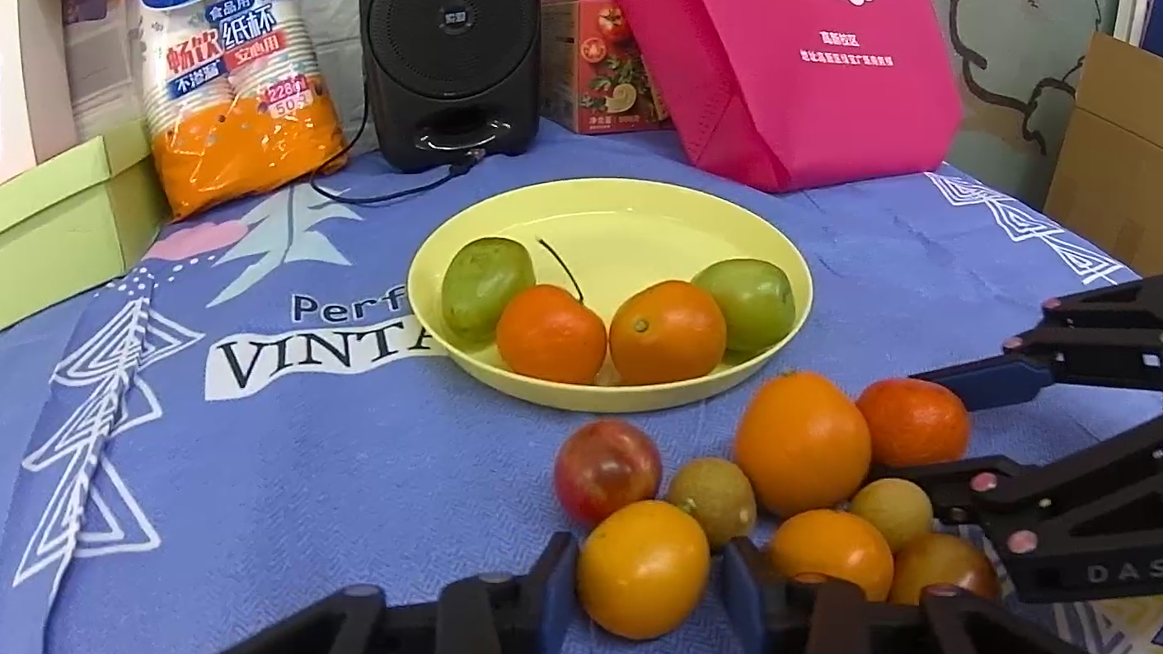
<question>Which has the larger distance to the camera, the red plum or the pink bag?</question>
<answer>the pink bag</answer>
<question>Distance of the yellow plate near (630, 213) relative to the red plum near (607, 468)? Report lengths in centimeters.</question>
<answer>around 21.6 cm</answer>
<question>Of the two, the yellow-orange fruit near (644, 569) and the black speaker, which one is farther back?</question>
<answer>the black speaker</answer>
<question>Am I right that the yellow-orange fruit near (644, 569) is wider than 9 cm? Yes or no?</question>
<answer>no</answer>
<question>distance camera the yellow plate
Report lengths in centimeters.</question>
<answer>around 34.1 cm</answer>
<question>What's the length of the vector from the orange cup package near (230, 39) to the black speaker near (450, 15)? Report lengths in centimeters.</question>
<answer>around 16.6 cm</answer>
